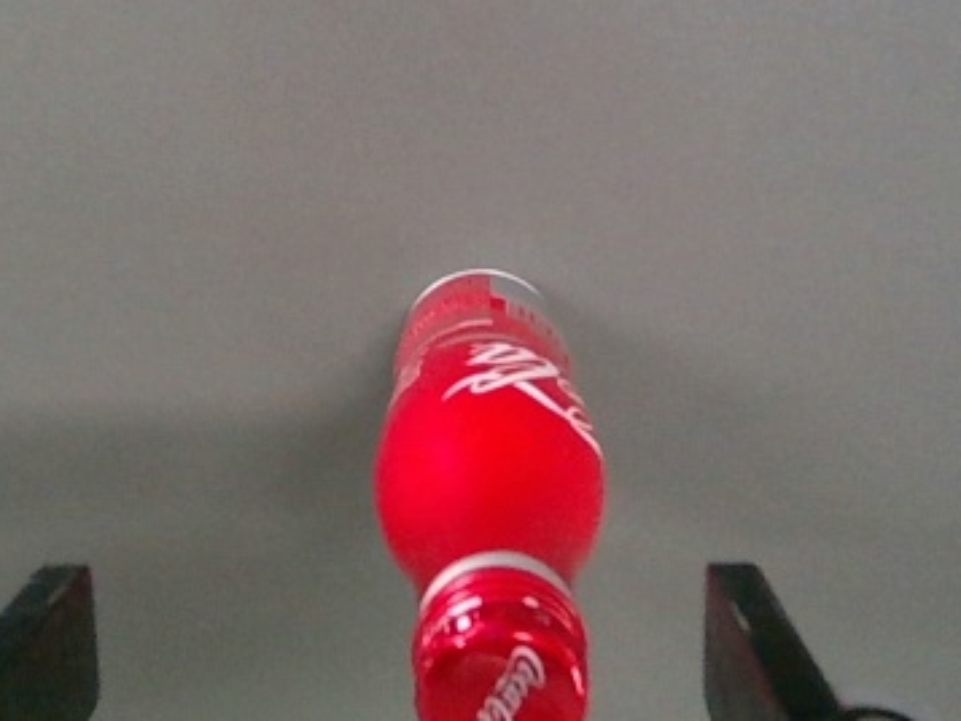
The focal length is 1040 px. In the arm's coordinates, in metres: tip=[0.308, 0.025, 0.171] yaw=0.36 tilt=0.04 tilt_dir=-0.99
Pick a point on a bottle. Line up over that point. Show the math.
Bottle: pixel (491, 461)
Where the gripper would land: (407, 424)
Gap right in the picture ≈ 0.018 m
Gap up in the picture ≈ -0.001 m
Picture right, in the arm's axes = (cos(yaw), sin(yaw)) = (cos(0.36), sin(0.36)) = (0.936, 0.352)
Picture up, in the arm's axes = (-sin(yaw), cos(yaw)) = (-0.352, 0.936)
Move = gap right · picture right + gap up · picture up = 0.018 · (0.936, 0.352) + (-0.001) · (-0.352, 0.936) = (0.017, 0.005) m
Goal = tip + move = (0.308, 0.025) + (0.017, 0.005) = (0.325, 0.030) m
Length of the move = √(0.017² + 0.005²) = 0.018 m
Already lined up (within 0.02 m)? 0.018 < 0.02, so yes
